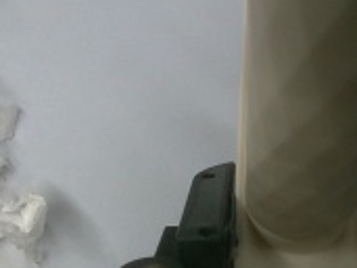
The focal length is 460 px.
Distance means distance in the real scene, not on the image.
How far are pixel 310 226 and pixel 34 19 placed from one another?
21.3cm

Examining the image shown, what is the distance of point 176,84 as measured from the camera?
0.723 ft

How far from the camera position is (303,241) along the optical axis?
8.0 cm

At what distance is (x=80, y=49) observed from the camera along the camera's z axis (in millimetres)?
238

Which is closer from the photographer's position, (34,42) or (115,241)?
(115,241)

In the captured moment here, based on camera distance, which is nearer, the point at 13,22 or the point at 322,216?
the point at 322,216

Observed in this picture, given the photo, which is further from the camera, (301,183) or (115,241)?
(115,241)

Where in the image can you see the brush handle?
[314,139]

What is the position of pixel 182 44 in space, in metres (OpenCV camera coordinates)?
(0.003, -0.043, 0.232)

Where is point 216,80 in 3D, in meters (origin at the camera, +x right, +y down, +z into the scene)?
(0.019, -0.025, 0.219)

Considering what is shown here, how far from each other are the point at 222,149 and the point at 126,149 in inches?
1.67

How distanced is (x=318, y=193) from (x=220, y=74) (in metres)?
0.160

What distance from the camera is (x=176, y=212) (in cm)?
18.8

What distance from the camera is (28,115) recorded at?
0.727 ft

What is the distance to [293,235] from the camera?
7.9 cm

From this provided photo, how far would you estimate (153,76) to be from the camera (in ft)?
0.735

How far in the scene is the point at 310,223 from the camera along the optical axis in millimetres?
74
